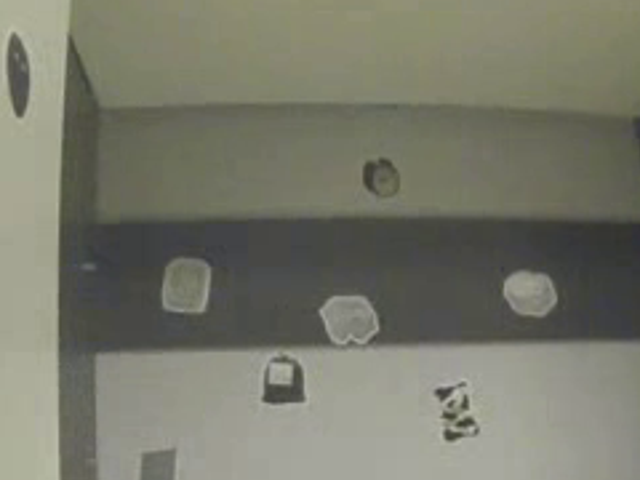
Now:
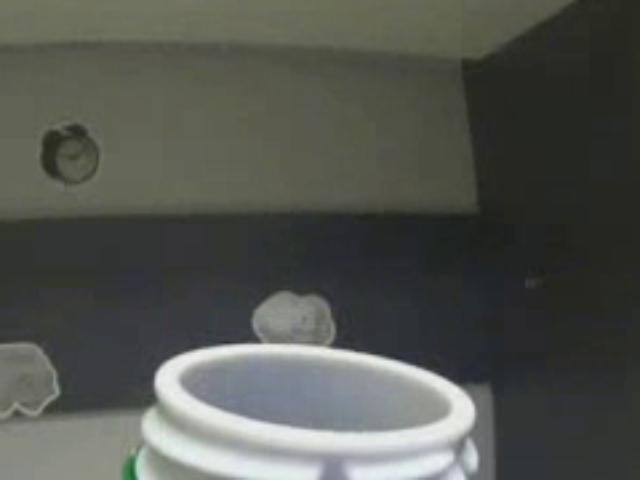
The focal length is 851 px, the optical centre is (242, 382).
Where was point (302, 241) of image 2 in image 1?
[535, 237]
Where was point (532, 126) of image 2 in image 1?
out of view
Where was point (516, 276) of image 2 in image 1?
out of view
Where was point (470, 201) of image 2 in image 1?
out of view
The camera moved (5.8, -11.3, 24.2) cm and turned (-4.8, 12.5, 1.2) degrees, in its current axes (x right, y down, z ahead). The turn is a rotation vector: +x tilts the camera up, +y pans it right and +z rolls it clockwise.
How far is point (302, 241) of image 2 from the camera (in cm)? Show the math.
Same point in image 1: (535, 237)
Lens distortion: too large to triangulate
Estimated depth ≈ 48.3 cm
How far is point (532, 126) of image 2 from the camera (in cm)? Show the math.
Same point in image 1: out of view, so can't triangulate
Estimated depth ≈ 45.0 cm
